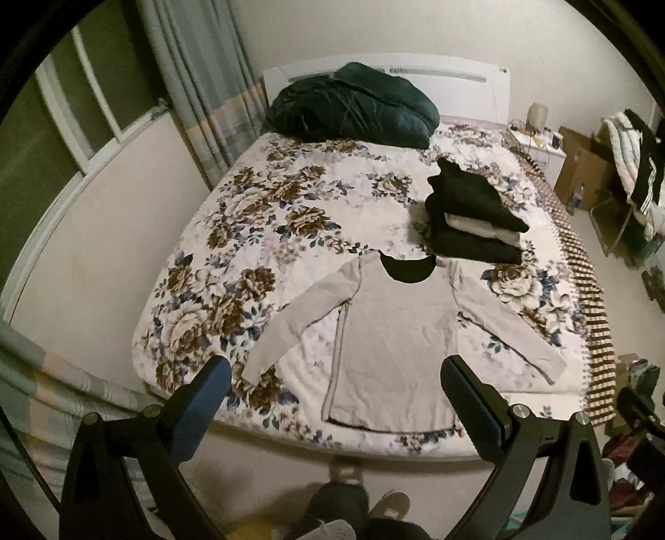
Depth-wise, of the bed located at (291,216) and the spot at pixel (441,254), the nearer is the spot at pixel (441,254).
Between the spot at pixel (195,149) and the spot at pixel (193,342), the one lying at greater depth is the spot at pixel (195,149).
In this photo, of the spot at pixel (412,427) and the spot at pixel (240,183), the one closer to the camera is the spot at pixel (412,427).
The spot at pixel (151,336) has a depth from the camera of 28.9 inches.
